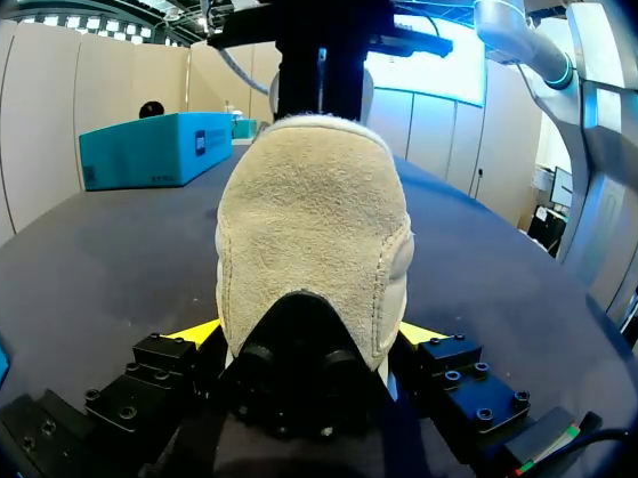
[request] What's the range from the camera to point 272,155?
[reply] about 6.5 cm
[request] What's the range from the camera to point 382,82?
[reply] about 142.9 cm
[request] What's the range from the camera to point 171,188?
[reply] about 38.3 cm
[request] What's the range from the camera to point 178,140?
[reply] about 35.3 cm
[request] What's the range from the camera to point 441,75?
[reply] about 121.9 cm
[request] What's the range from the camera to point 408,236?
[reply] about 7.3 cm
